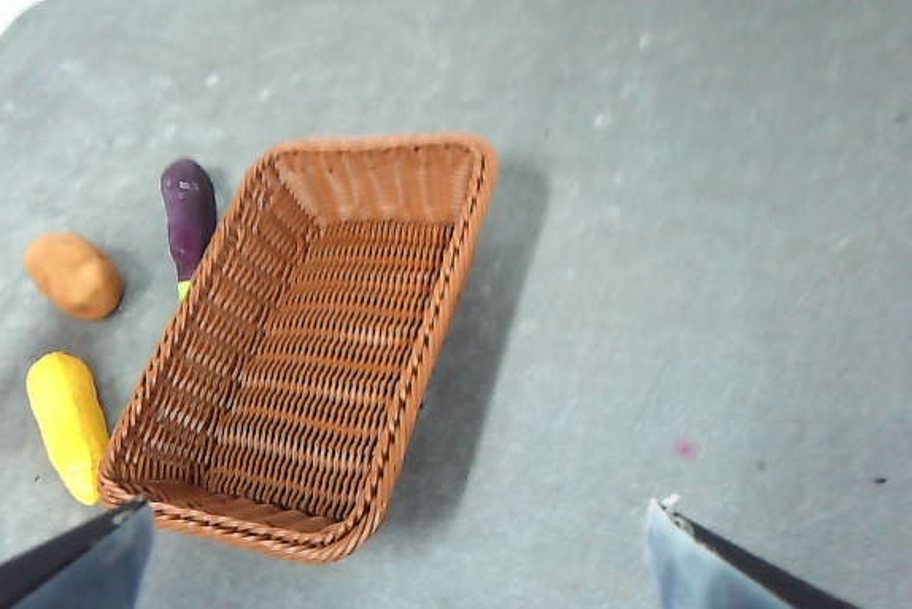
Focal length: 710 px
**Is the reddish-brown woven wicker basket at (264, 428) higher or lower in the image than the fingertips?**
higher

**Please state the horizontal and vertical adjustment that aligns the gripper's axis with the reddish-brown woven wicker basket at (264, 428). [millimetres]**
left by 97 millimetres / down by 125 millimetres

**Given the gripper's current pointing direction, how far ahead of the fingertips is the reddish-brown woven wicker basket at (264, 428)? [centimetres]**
30.5 centimetres

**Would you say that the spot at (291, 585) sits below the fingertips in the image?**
yes

